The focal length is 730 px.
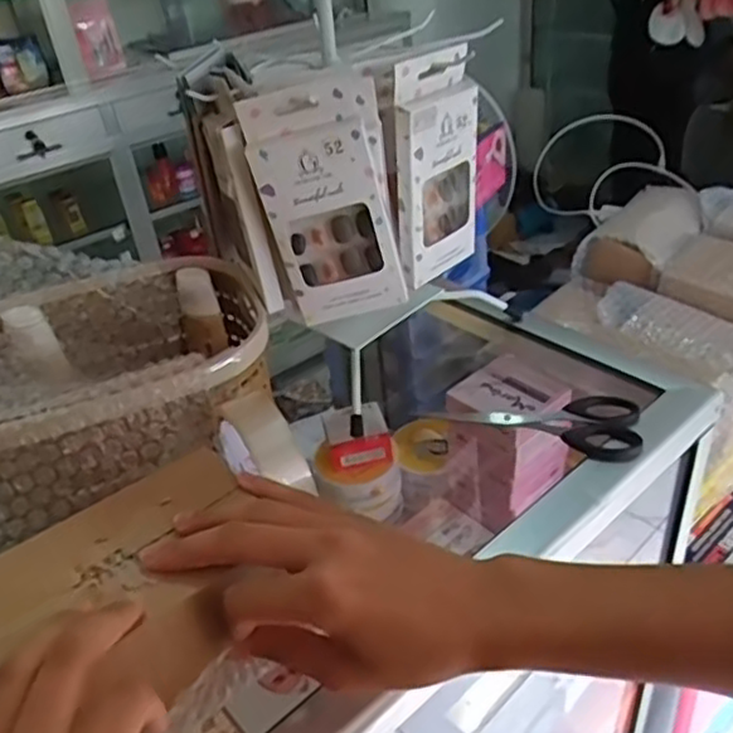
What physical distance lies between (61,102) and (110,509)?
165.7cm

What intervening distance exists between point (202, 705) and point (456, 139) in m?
0.355

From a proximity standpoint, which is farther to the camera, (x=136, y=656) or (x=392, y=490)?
(x=392, y=490)

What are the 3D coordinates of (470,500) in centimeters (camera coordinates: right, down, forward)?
(9.6, 12.4, 67.5)

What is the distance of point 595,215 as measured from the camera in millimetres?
1236

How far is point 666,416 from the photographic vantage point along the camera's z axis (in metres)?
0.528

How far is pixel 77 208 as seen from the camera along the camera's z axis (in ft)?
5.705

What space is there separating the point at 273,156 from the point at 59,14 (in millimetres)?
1551

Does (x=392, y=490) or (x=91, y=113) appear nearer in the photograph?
(x=392, y=490)

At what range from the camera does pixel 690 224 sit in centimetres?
81.0

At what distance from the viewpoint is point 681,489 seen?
21.29 inches

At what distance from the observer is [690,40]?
1082mm

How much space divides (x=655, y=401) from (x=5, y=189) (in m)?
1.542

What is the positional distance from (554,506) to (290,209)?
24.7cm

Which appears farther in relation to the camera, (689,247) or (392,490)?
(689,247)

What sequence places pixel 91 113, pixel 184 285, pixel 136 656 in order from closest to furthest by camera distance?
pixel 136 656 → pixel 184 285 → pixel 91 113

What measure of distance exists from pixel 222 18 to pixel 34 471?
2117mm

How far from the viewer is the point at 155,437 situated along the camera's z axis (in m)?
0.408

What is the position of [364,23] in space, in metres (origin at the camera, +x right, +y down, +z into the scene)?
(-0.006, -1.021, 2.169)

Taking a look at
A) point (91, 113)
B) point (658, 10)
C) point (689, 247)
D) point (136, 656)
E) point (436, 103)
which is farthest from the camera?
point (91, 113)

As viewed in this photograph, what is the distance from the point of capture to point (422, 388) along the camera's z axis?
2.662ft

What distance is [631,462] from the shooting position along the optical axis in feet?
1.514

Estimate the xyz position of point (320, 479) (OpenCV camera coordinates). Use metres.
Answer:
(-0.043, 0.106, 0.685)
